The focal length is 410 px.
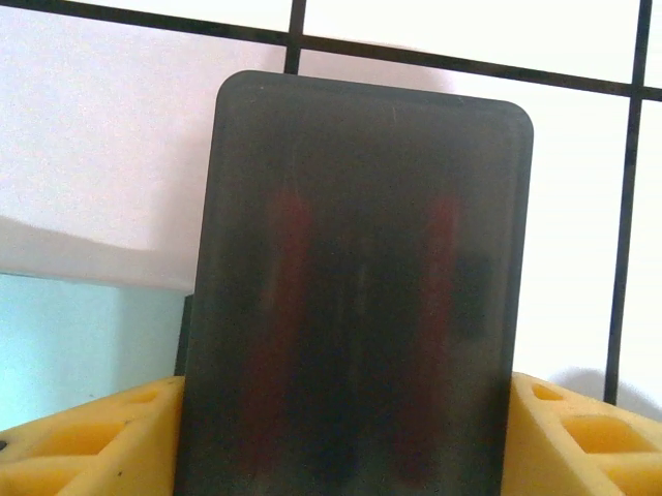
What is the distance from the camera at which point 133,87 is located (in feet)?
0.353

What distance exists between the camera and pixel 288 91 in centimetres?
8.1

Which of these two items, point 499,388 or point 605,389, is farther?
point 605,389

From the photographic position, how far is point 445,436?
0.266ft

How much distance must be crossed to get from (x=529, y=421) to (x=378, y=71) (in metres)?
0.091

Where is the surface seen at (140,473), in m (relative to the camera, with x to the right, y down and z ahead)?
(-0.032, 0.038, 0.069)

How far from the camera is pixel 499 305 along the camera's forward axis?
0.082 metres

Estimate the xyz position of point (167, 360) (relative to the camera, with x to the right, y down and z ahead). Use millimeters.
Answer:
(-42, 29, 106)

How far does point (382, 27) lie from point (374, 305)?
0.258 feet

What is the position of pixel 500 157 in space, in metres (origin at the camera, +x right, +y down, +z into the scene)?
(0.035, -0.019, 0.083)

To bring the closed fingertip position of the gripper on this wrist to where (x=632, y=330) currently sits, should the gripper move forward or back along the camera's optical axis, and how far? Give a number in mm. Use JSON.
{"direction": "forward", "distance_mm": 21}

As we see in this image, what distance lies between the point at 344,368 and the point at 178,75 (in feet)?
0.284

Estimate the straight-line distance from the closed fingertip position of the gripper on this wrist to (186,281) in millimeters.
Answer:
49

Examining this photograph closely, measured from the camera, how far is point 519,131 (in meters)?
0.083

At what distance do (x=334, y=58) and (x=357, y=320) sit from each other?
73 mm

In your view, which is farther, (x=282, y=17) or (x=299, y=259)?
(x=282, y=17)

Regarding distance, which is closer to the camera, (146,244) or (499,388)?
(499,388)

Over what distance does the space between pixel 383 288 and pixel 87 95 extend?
0.092 meters

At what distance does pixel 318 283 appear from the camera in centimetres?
8.1

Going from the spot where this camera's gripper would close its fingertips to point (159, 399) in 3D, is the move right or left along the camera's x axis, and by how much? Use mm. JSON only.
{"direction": "left", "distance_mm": 34}

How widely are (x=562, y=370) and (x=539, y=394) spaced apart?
1.52 inches

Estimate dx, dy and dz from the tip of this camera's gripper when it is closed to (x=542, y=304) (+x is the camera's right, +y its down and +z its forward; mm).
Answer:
(58, -19, 19)

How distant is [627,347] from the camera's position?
114 millimetres

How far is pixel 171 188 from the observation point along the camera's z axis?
4.24 inches

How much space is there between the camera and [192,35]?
109mm
